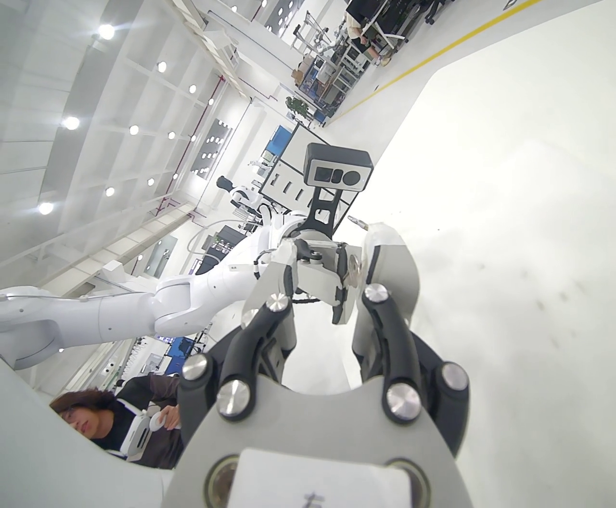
Query: Distance from camera to the spot at column 170, row 175 minus distance to the spot at column 321, row 68: what is it?
Result: 0.78 meters
Query: Let me check the distance from the spot at column 468, row 457 to the spot at column 433, row 412.
Result: 0.19 meters
Query: Could you estimate how far the spot at column 284, row 120 is from the camera?
Result: 5.65 meters
Query: Is the spot at column 433, row 412 less than 0.1 meters out from the lens? Return a boolean.
Result: true
Query: Which object lies further away from the lens, the spot at column 468, row 457 or the spot at column 174, row 157?
Result: the spot at column 174, row 157
Query: what is distance of the spot at column 481, row 256 to the camera
Result: 0.24 meters
Query: What distance separates the spot at column 284, row 120 from the spot at column 174, row 157?
Result: 2.83 meters
